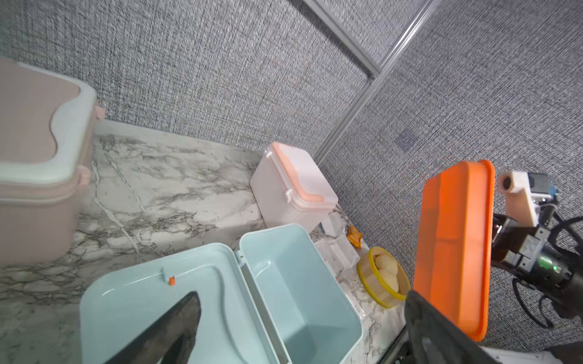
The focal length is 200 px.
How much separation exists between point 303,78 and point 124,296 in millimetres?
722

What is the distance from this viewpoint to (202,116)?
643mm

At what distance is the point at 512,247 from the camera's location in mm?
279

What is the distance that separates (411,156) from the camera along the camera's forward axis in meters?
0.762

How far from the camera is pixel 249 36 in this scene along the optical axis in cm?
55.7

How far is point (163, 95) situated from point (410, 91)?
2.717 ft

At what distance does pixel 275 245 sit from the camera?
442 mm

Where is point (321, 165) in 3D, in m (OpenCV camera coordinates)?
(0.123, -0.095, 1.052)

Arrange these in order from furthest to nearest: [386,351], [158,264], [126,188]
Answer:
[386,351], [126,188], [158,264]

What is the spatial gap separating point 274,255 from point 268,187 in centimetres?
15.9

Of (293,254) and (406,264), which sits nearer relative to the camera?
(293,254)

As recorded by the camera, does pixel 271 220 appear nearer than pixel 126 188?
No

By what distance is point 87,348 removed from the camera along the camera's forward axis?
0.185 metres

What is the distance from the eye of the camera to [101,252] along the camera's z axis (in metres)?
0.308

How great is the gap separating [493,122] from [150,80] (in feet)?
3.170

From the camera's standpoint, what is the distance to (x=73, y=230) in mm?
282

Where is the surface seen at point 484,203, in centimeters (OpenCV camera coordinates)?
(23.0, 2.1, 25.0)

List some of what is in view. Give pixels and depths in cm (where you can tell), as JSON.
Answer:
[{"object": "yellow ring", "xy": [383, 277]}, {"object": "gauze", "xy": [339, 251], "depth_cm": 62.3}]
